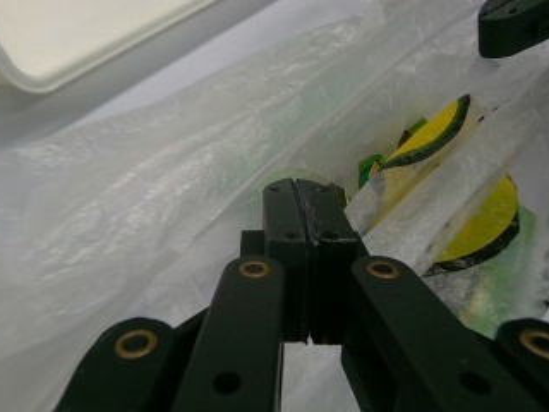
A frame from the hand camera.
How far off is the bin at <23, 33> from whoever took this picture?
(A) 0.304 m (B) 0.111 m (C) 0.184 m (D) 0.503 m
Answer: C
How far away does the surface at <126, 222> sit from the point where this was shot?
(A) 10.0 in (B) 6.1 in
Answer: B
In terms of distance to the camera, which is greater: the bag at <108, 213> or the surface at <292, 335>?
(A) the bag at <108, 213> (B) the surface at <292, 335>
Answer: A
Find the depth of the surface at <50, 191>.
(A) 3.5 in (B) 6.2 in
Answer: B
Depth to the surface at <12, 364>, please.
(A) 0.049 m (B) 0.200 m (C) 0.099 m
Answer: C
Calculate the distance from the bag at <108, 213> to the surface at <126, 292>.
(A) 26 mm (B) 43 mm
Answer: B
